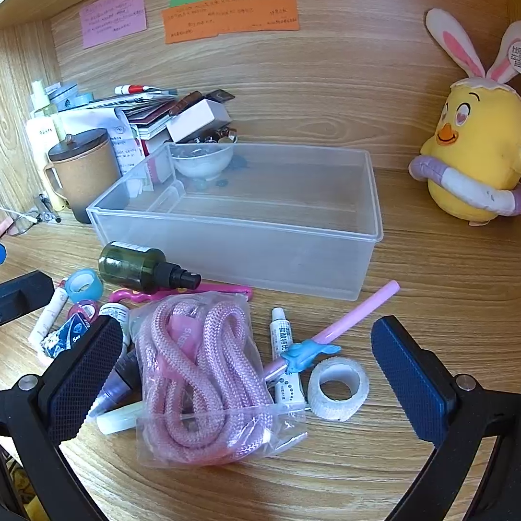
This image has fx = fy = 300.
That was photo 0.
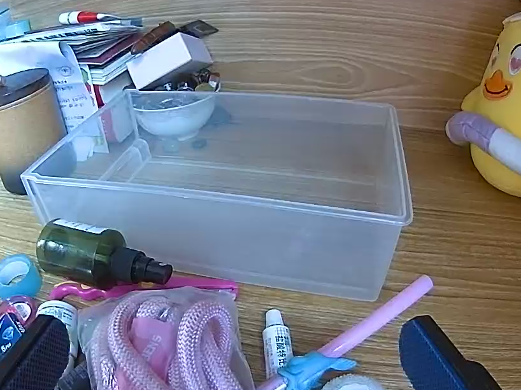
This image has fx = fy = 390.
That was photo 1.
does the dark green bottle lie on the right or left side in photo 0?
Left.
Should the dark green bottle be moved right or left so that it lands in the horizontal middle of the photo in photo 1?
Right.
